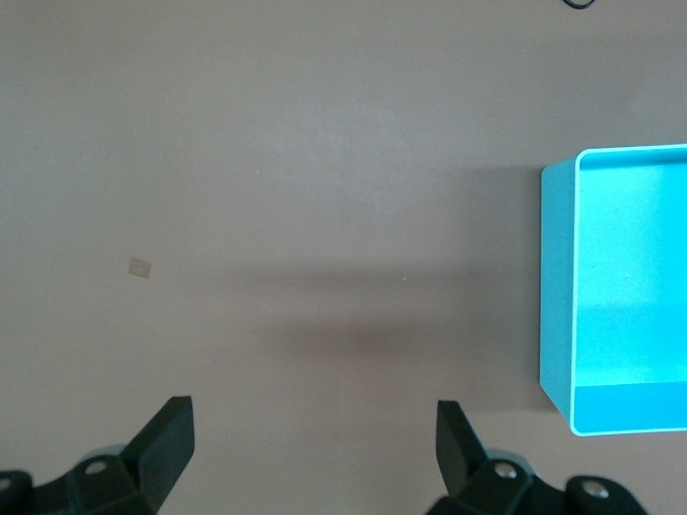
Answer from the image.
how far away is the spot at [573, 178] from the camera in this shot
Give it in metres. 0.436 metres
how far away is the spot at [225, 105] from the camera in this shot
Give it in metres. 0.523 metres
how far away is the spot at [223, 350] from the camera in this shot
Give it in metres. 0.569 metres
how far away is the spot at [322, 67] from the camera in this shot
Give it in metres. 0.515 metres
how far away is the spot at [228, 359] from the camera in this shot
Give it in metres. 0.571 metres
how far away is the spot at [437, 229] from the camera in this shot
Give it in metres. 0.541 metres
